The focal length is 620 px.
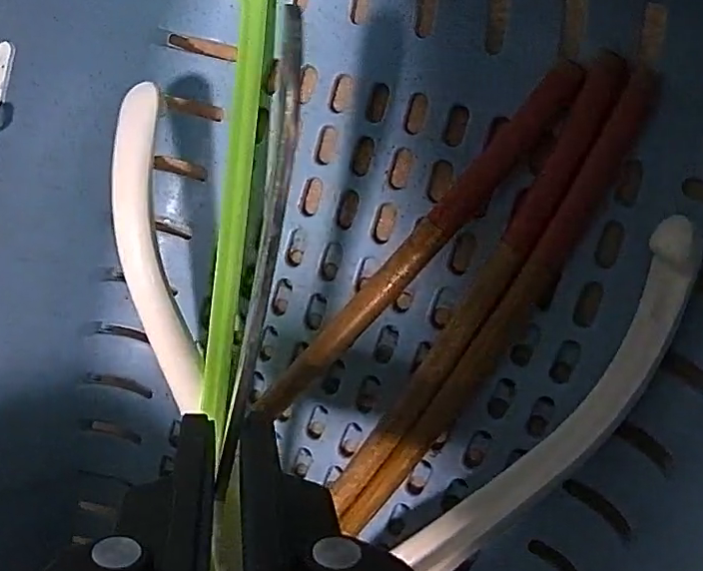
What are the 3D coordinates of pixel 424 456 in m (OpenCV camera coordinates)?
(0.019, 0.041, 0.145)

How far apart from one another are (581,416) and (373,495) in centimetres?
5.5

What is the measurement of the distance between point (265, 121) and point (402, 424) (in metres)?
0.082

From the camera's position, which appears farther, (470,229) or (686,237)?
(470,229)

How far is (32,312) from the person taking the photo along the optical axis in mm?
150

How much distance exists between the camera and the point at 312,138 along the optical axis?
0.151m

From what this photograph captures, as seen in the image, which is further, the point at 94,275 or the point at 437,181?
the point at 94,275

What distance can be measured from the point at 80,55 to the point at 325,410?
0.110m

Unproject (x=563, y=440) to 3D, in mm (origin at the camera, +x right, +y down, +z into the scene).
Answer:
(47, 33, 124)

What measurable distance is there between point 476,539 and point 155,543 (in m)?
0.073

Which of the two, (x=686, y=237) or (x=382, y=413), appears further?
(x=382, y=413)

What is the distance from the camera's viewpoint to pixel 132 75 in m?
0.150

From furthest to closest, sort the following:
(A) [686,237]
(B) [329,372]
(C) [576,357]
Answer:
(B) [329,372]
(C) [576,357]
(A) [686,237]

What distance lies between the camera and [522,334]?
13.4 cm

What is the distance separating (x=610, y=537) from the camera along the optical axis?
12.1 centimetres

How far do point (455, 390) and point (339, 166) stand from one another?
6.0 cm

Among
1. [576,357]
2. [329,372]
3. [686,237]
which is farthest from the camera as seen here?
[329,372]

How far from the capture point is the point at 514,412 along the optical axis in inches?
5.36

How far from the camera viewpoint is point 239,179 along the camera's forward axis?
14.7 cm

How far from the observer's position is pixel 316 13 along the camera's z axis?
147 mm

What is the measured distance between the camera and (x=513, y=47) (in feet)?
0.420

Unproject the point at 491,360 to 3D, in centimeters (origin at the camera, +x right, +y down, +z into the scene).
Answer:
(3.2, 1.7, 13.6)

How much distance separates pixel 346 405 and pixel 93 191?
0.289 ft
